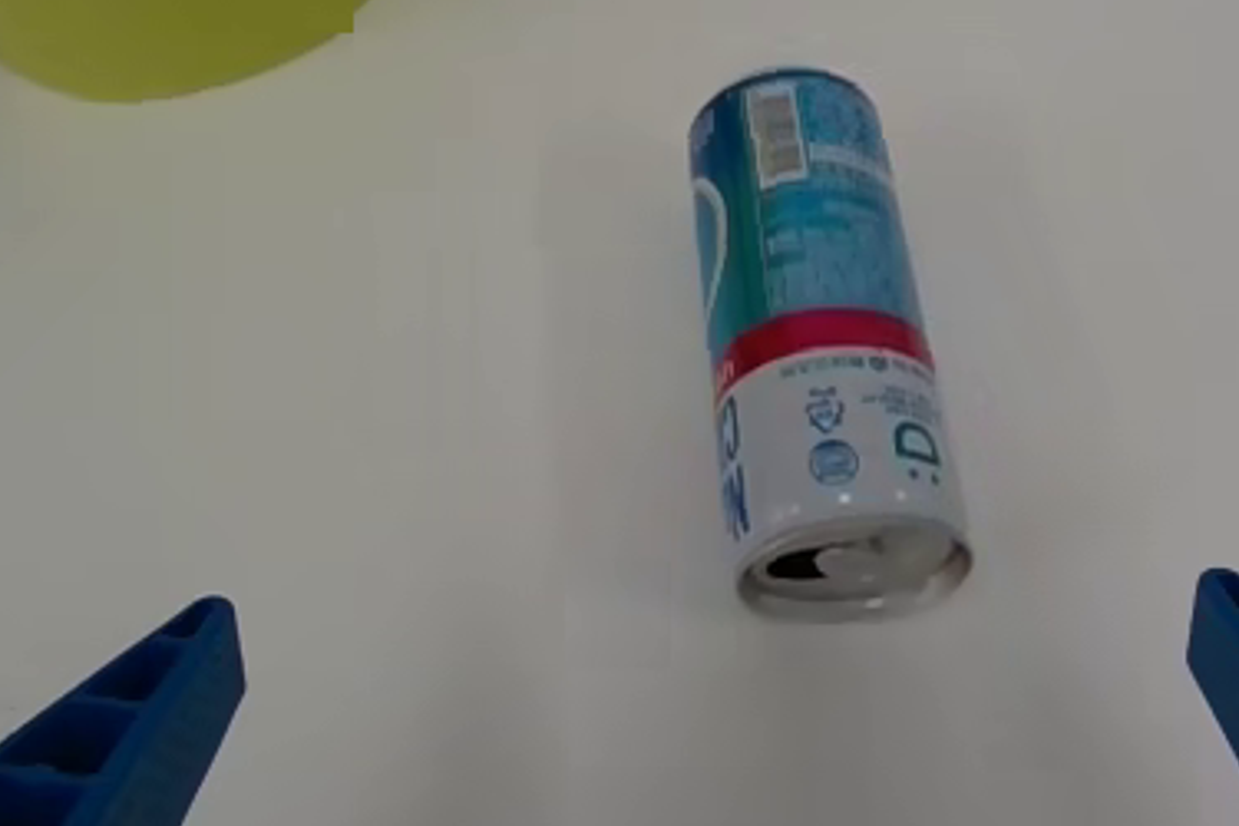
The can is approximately 4.9 centimeters in width.
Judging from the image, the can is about 13.4 centimeters long.
